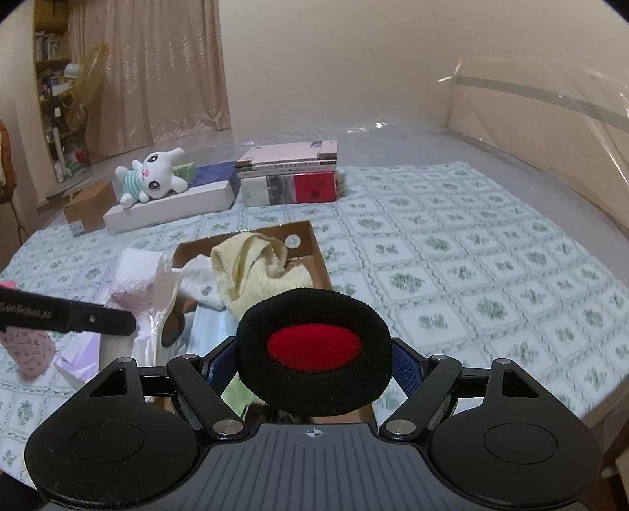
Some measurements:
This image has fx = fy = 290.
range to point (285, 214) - 24 in
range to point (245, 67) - 46 in
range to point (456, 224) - 22 in
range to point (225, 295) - 15 in
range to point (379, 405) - 10 in
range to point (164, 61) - 61 in
